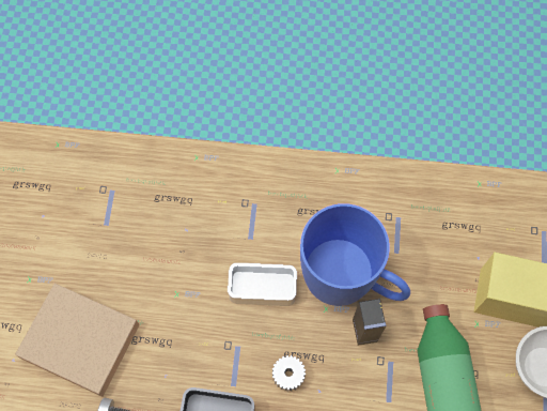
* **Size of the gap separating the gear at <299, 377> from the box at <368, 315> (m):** 0.071 m
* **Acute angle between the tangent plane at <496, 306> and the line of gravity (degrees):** 0 degrees
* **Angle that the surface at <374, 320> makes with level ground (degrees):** 0 degrees
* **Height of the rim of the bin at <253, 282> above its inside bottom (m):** 0.027 m
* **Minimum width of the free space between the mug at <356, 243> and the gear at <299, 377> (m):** 0.076 m
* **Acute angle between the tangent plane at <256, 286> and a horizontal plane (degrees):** 0 degrees
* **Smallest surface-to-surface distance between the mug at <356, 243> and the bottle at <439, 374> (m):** 0.026 m
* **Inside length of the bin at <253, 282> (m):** 0.074 m
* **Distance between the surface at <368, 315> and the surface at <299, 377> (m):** 0.114 m
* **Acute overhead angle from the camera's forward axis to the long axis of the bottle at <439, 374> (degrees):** 6 degrees
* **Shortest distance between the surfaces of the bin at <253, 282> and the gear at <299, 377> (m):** 0.065 m
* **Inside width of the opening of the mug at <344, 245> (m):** 0.094 m
